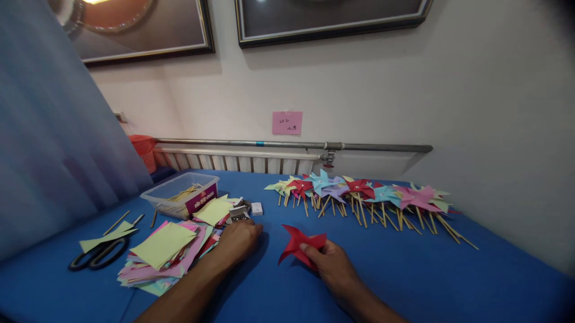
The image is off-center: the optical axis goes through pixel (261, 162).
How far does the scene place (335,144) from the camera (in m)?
0.67

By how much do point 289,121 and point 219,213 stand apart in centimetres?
62.4

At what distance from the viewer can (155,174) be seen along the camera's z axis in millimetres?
947

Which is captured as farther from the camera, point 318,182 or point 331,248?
point 318,182

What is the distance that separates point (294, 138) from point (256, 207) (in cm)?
49.5

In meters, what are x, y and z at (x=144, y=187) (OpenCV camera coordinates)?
(-0.582, 0.162, 0.706)

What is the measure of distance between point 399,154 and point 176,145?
1219 millimetres

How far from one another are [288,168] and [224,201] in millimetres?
432

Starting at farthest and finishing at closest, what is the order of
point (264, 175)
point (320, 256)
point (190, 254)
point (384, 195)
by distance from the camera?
point (264, 175)
point (384, 195)
point (190, 254)
point (320, 256)

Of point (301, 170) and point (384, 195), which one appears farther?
point (301, 170)

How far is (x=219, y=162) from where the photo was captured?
2.904 feet

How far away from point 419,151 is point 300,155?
1.660 ft

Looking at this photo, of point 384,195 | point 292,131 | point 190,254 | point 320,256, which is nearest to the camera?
point 320,256

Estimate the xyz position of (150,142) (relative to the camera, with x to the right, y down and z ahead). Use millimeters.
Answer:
(-653, -163, 834)

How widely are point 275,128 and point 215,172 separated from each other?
1.670 feet

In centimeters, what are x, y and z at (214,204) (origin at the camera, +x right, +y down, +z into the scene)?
(-16.8, 19.6, 50.4)

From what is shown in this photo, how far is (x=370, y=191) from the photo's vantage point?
490 mm

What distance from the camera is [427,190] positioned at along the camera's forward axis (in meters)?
0.44

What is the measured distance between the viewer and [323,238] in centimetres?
30.2

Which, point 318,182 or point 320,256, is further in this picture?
point 318,182

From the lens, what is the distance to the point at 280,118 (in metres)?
0.71

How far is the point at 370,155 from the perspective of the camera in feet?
2.39

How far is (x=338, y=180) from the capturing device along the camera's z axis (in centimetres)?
57.3
